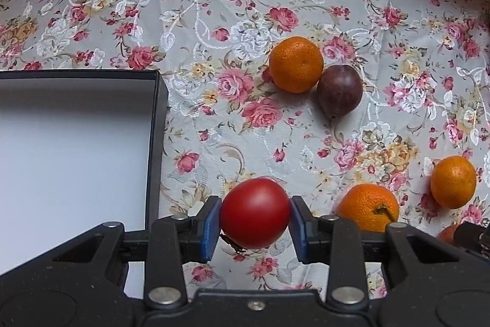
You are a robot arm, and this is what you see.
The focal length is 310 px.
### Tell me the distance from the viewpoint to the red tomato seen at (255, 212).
It's 12.4 centimeters away.

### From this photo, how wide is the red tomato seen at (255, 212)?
About 3.1 centimeters across.

